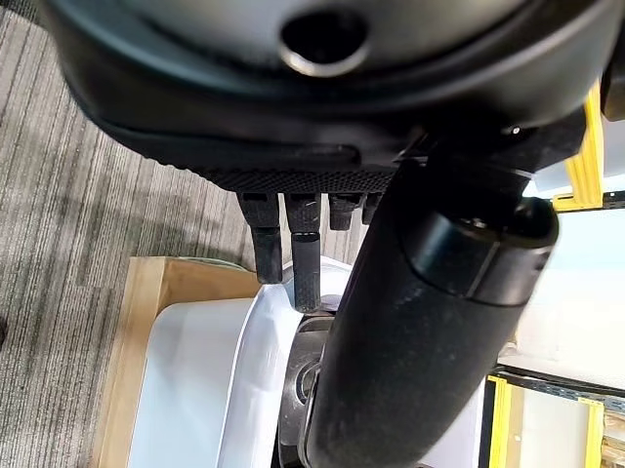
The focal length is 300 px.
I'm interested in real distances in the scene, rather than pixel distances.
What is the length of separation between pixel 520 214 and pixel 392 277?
3.0cm

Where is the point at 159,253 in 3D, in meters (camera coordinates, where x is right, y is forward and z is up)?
(-0.297, 0.527, -0.013)

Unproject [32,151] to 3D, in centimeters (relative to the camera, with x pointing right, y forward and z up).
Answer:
(-42.5, 42.3, 13.6)

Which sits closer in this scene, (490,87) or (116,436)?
(490,87)

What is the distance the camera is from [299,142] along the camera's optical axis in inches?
2.46

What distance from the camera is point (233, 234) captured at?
0.633m

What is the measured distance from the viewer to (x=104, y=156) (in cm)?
47.7

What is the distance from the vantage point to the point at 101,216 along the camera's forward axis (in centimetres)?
47.2

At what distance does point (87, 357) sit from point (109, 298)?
0.093 metres

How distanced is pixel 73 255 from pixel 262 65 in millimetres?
550

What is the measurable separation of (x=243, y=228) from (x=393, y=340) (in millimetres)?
617

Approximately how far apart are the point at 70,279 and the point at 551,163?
584mm

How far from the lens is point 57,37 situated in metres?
0.049

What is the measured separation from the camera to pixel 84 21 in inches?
1.79

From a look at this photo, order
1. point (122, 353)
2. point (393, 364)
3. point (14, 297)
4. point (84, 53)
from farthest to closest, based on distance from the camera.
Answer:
point (122, 353), point (14, 297), point (393, 364), point (84, 53)

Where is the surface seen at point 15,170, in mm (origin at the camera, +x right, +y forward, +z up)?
(-438, 410, 106)

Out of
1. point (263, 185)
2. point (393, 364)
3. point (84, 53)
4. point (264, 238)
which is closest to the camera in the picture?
point (84, 53)

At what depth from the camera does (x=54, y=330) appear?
43.5 cm

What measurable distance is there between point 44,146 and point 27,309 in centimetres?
23.7

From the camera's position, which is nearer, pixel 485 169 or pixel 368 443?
pixel 485 169

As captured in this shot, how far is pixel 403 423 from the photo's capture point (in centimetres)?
7.5

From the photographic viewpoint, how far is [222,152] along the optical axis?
6.7 cm

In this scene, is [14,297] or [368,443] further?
[14,297]
